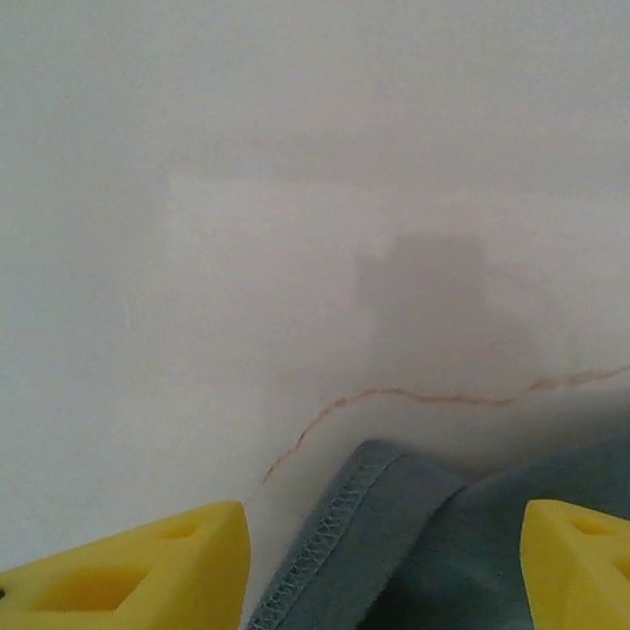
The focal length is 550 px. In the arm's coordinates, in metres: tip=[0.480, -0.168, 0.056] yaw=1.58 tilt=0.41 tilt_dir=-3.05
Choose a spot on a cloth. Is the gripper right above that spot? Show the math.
Cloth: at (410, 575)
Where the gripper would land: (388, 483)
Error right in the image ≈ 0.005 m
Error up in the image ≈ -0.020 m
Image right, in the arm's axes = (cos(yaw), sin(yaw)) = (cos(1.58), sin(1.58)) = (-0.009, 1.000)
Image up, in the arm's axes = (-sin(yaw), cos(yaw)) = (-1.000, -0.009)
Move = error right · image right + error up · image up = 0.005 · (-0.009, 1.000) + (-0.020) · (-1.000, -0.009) = (0.020, 0.005) m
Goal = tip + move = (0.480, -0.168) + (0.020, 0.005) = (0.500, -0.163) m
Distance to move = √(0.020² + 0.005²) = 0.021 m
Lined up (within 0.02 m)? 0.021 ≥ 0.02, so no
